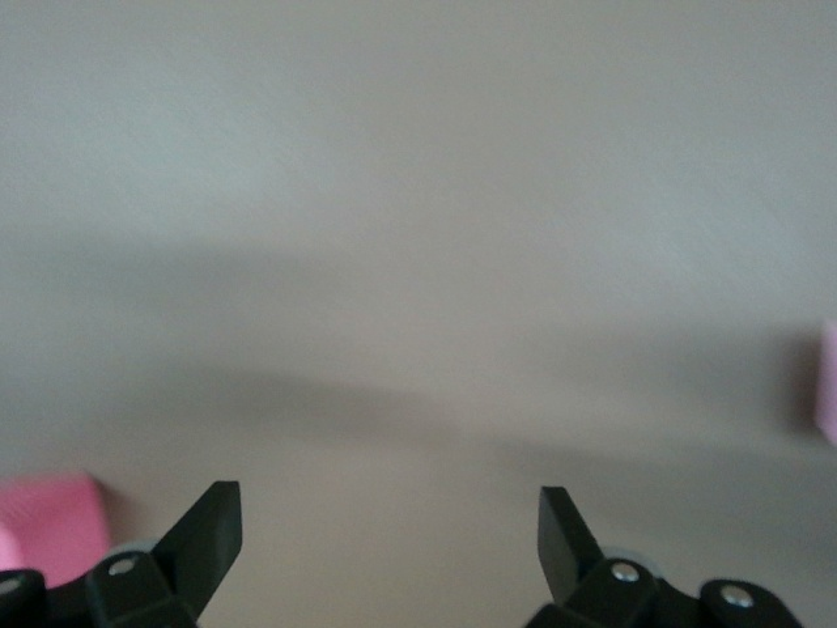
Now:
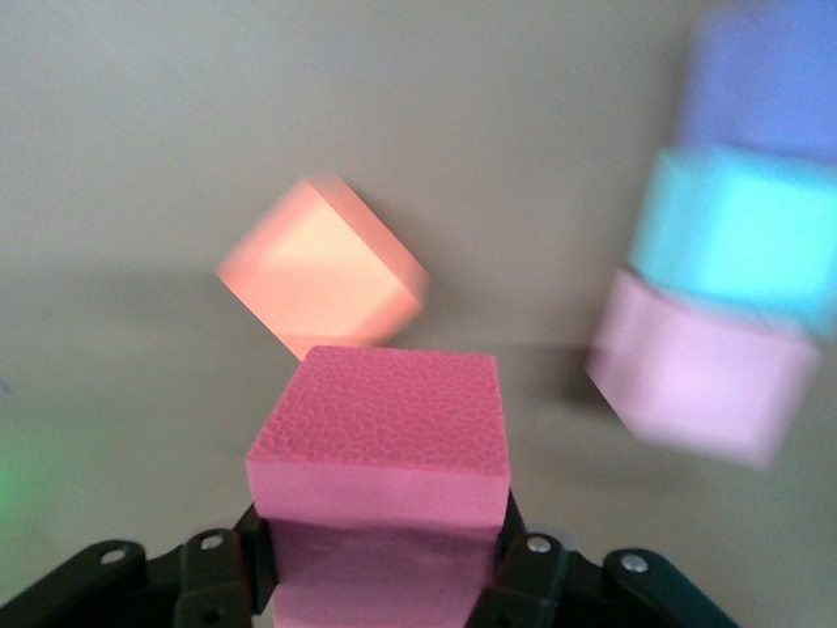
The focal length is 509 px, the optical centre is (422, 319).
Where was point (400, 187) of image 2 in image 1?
out of view
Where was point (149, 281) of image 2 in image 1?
out of view
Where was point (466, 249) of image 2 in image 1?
out of view
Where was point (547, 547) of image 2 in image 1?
on the gripper
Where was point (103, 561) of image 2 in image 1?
on the gripper
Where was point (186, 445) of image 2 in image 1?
out of view
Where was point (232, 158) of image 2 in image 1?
out of view
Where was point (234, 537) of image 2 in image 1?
on the gripper
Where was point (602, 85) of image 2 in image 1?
out of view
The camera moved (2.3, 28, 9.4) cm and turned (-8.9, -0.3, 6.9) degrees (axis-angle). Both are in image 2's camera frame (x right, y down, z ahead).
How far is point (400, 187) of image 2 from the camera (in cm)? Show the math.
Match in image 1: out of view, so can't triangulate
Depth: about 26.4 cm
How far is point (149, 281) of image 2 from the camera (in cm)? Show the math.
Match in image 1: out of view, so can't triangulate
Depth: about 28.7 cm
